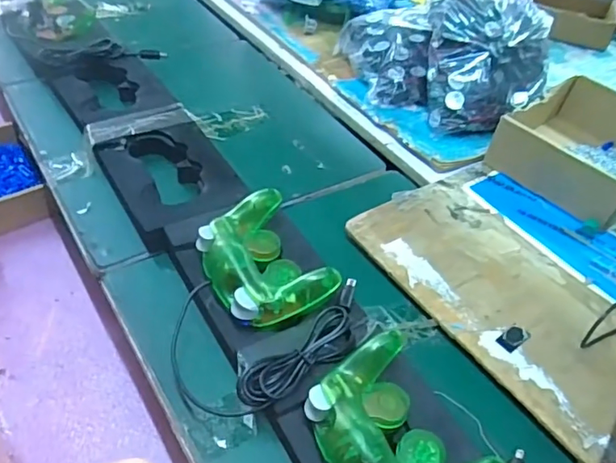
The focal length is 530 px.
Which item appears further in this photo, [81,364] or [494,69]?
[494,69]

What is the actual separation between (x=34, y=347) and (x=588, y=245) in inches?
25.34

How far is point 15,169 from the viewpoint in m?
0.741

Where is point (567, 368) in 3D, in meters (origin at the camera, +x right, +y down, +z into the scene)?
(0.242, 0.128, 0.496)

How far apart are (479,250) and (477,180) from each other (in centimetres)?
12.7

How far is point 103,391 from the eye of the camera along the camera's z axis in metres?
0.540

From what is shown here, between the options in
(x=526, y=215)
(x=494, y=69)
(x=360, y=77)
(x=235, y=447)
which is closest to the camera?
(x=235, y=447)

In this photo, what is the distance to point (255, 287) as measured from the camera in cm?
46.5

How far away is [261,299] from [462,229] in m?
0.280

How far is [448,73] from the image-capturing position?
29.30 inches

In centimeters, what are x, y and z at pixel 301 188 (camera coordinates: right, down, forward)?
(-0.8, -5.4, 66.9)

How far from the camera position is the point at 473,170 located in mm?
702

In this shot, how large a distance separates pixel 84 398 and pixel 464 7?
2.270 ft

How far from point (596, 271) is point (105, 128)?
0.603 meters

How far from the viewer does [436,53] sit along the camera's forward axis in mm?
750

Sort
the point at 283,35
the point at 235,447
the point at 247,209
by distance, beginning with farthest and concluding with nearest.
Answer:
the point at 283,35 > the point at 247,209 > the point at 235,447

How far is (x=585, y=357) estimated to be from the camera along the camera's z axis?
0.504 meters

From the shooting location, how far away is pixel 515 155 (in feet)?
2.250

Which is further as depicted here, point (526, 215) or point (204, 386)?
point (526, 215)

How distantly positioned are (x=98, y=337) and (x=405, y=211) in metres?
0.384

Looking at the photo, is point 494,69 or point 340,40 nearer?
point 494,69

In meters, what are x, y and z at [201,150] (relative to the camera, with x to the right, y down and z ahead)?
(-0.129, -0.097, 0.637)

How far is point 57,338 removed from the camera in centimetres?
58.4
